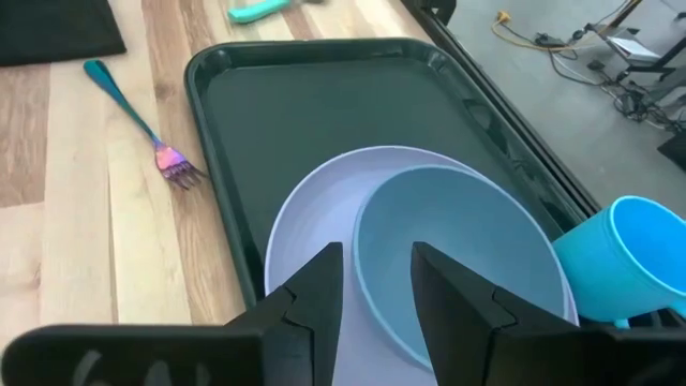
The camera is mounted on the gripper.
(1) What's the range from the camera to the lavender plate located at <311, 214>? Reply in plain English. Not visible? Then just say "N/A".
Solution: The camera is 29.7 centimetres from the lavender plate located at <311, 214>.
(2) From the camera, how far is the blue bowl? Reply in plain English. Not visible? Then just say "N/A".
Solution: Depth: 29.2 centimetres.
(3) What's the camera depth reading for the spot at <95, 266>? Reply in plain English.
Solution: Around 25.1 centimetres.
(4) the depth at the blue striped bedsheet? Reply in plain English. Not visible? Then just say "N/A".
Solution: N/A
